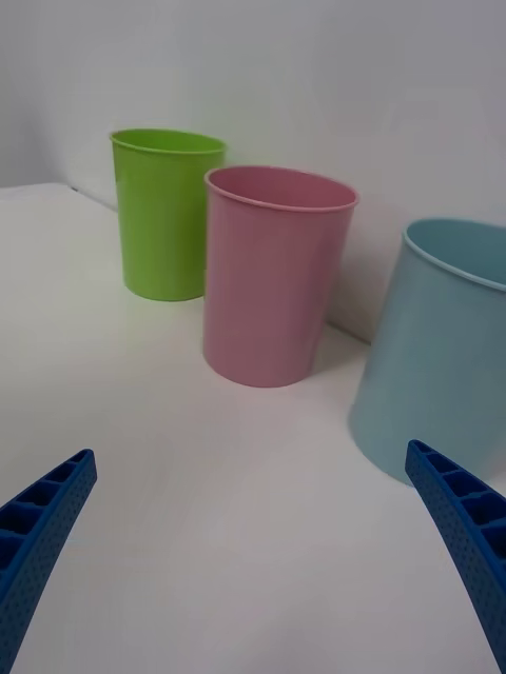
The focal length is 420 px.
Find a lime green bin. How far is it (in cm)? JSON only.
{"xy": [160, 191], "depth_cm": 53.8}
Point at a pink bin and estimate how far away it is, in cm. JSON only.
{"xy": [273, 256], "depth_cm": 39.7}
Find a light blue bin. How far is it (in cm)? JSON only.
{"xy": [438, 354], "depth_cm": 32.9}
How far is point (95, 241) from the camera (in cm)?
78.9
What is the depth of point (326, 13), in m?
0.475
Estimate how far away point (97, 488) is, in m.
0.362
